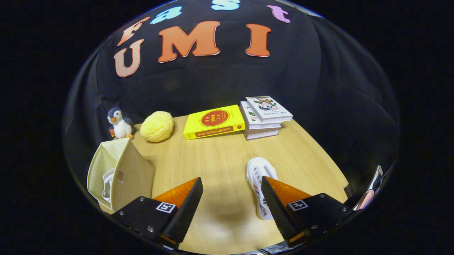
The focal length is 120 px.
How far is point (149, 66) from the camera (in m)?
0.460
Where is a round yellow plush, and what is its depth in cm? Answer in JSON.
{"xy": [156, 128], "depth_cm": 41.7}
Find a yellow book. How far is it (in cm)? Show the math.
Pixel: (221, 120)
Endpoints: (184, 127), (242, 116)
Size in the image = √((242 - 184)² + (127 - 116)²) = 59 px
Real size ≈ 26.5 cm
Distance from the camera = focal length · real size / size in the image = 120 · 26.5 / 59 = 53.9 cm
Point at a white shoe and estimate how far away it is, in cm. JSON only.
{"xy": [259, 168], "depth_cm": 29.9}
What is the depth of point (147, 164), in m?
0.304
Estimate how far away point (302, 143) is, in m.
0.449
